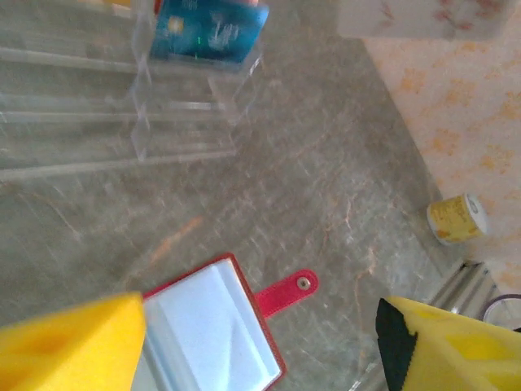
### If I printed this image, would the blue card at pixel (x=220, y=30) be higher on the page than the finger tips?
Yes.

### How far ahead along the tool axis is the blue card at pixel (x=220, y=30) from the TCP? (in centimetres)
19.8 cm.

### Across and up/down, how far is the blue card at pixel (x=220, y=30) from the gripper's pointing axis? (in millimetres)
Left 31 mm, up 80 mm.

